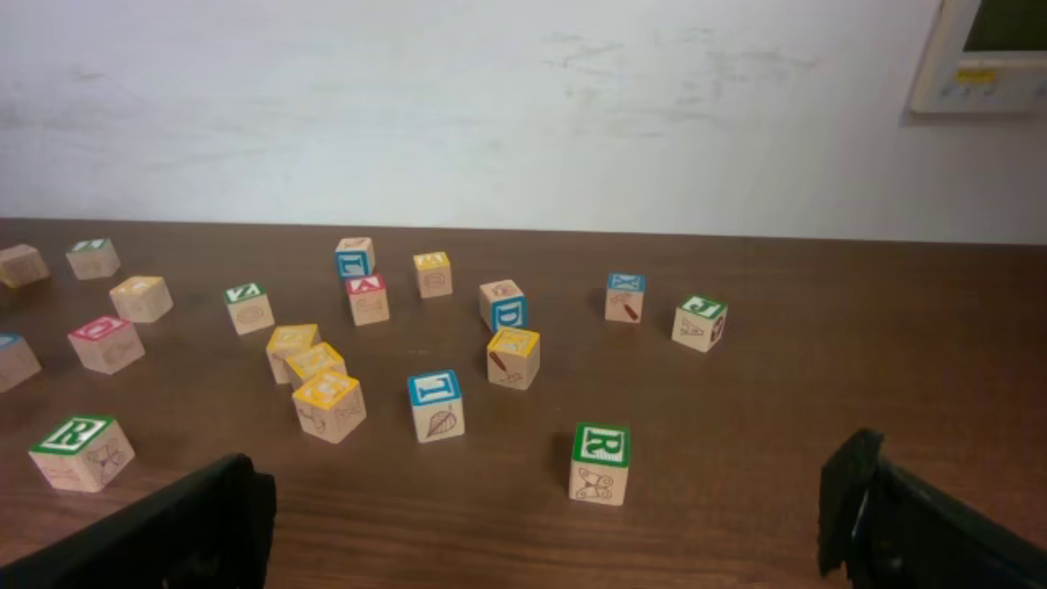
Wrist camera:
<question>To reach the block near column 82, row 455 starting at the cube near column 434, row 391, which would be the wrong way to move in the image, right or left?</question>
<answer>Right</answer>
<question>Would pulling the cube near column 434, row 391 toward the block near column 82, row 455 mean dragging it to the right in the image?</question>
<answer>No</answer>
